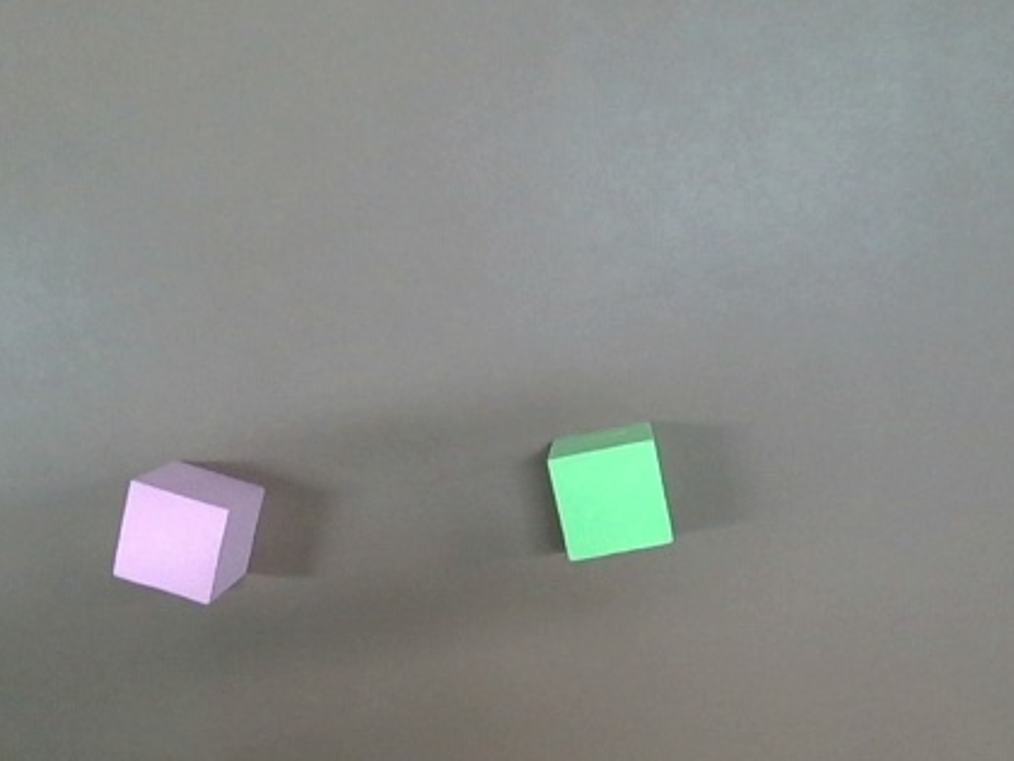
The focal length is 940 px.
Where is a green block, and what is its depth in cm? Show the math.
Position in the image: (609, 498)
Endpoints: (598, 433), (621, 552)
Size in the image = √((621 − 598)² + (552 − 433)²) = 121 px
Physical size ≈ 6.9 cm
Distance from the camera = focal length × physical size ÷ size in the image = 940 × 6.9 ÷ 121 = 53.6 cm
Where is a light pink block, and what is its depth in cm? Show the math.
Position in the image: (191, 518)
Endpoints: (124, 515), (251, 547)
Size in the image = √((251 − 124)² + (547 − 515)²) = 131 px
Physical size ≈ 7.4 cm
Distance from the camera = focal length × physical size ÷ size in the image = 940 × 7.4 ÷ 131 = 53.1 cm
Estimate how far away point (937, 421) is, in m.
0.562
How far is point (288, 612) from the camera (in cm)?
61.0
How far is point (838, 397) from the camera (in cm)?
56.1
